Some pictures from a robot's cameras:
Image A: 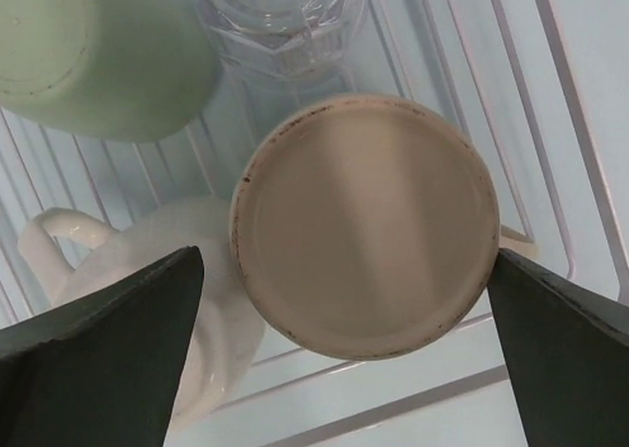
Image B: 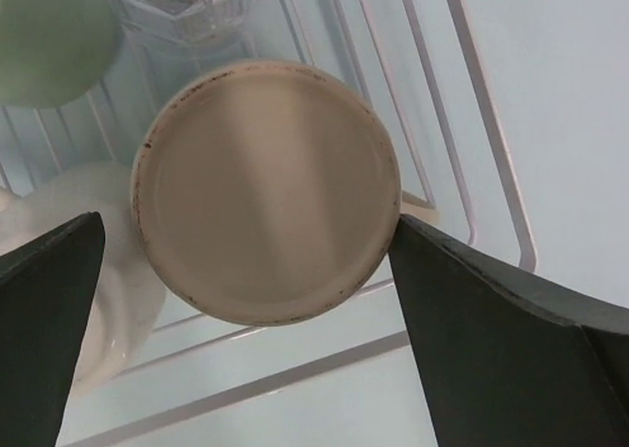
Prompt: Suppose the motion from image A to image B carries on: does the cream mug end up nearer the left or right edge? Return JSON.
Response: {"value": "left"}

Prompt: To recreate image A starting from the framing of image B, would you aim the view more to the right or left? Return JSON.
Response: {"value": "left"}

